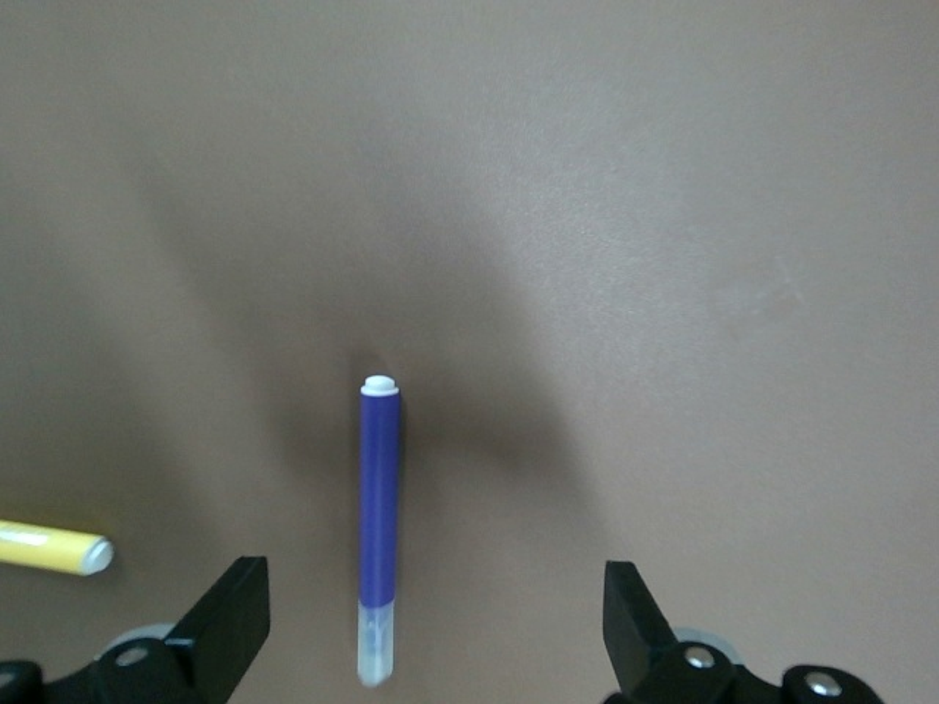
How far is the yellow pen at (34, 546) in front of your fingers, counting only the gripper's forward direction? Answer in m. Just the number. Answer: 0.076
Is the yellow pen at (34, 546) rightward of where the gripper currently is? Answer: No.
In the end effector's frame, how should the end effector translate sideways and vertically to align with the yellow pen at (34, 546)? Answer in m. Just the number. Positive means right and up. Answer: [-0.179, -0.025]
